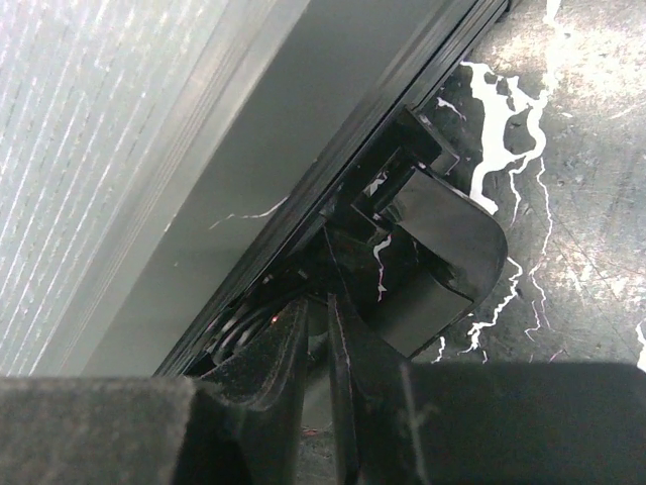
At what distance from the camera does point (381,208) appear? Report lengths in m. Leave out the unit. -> 0.122
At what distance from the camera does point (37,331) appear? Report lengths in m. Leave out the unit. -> 0.095
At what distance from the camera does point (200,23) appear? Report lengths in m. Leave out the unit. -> 0.063
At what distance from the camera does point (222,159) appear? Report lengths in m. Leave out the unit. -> 0.069
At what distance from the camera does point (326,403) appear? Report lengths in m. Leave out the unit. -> 0.175
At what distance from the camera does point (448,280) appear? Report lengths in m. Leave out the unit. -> 0.141
